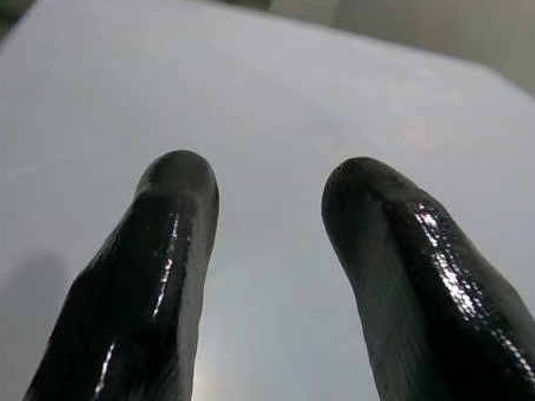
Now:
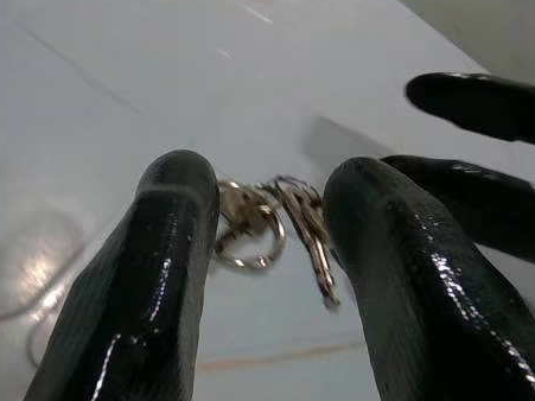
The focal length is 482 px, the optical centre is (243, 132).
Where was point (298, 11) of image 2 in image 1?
[475, 157]
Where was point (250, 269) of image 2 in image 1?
out of view
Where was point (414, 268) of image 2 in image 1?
on the gripper
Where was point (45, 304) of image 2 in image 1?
out of view
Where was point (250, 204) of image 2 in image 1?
out of view
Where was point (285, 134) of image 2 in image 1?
hidden
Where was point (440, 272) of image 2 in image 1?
on the gripper
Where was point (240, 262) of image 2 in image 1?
out of view
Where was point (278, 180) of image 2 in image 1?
out of view
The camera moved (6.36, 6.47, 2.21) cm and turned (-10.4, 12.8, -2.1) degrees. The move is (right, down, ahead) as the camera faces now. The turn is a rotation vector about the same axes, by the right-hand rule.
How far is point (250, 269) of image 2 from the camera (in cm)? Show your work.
In image 1: out of view, so can't triangulate
Depth ≈ 16.9 cm
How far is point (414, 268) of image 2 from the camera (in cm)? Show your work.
In image 1: it moves with the camera, so can't triangulate
Depth ≈ 6.6 cm
